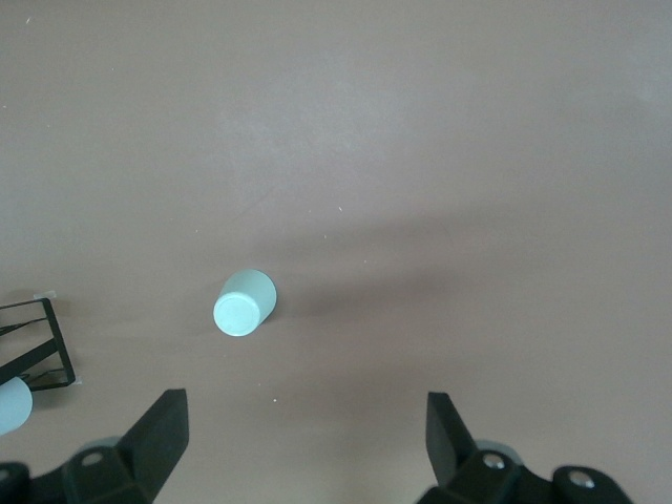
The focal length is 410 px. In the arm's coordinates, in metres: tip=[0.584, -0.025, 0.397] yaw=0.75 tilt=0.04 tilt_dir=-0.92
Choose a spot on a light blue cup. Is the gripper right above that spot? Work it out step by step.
Light blue cup: at (248, 296)
Going straight down, the gripper lands at: (329, 250)
Error right in the image ≈ -0.096 m
Error up in the image ≈ -0.042 m
Image right, in the arm's axes = (cos(yaw), sin(yaw)) = (cos(0.75), sin(0.75)) = (0.732, 0.682)
Image up, in the arm's axes = (-sin(yaw), cos(yaw)) = (-0.682, 0.732)
Move = error right × image right + error up × image up = -0.096 × (0.732, 0.682) + (-0.042) × (-0.682, 0.732) = (-0.042, -0.096) m
Goal = tip + move = (0.584, -0.025) + (-0.042, -0.096) = (0.542, -0.121) m
Length of the move = √((-0.042)² + (-0.096)²) = 0.105 m
Lined up (within 0.02 m)? 0.105 ≥ 0.02, so no
